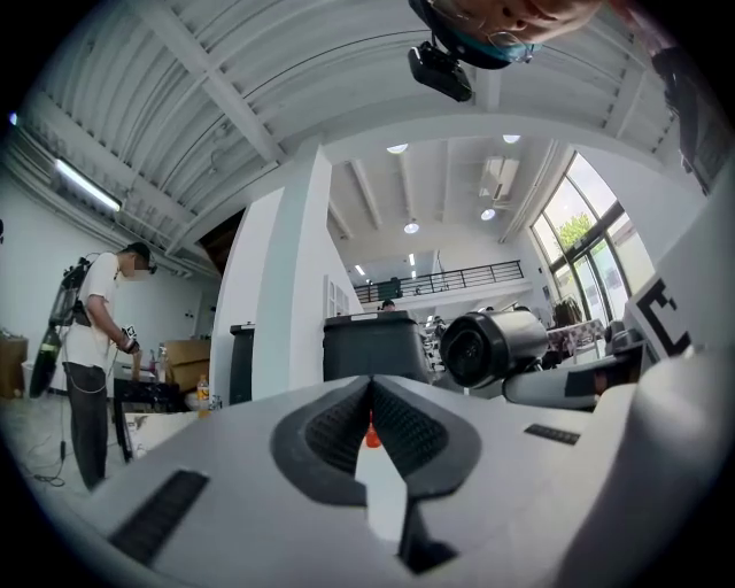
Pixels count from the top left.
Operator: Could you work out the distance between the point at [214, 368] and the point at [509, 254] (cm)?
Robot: 798.9 cm
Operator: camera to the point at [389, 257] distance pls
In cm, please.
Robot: 639.7 cm
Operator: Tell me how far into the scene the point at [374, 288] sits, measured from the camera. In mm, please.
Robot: 6601 mm
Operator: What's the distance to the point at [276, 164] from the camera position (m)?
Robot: 1.206 m
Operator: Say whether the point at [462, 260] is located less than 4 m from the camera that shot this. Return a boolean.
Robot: false
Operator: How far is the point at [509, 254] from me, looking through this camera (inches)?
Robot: 211.2 in
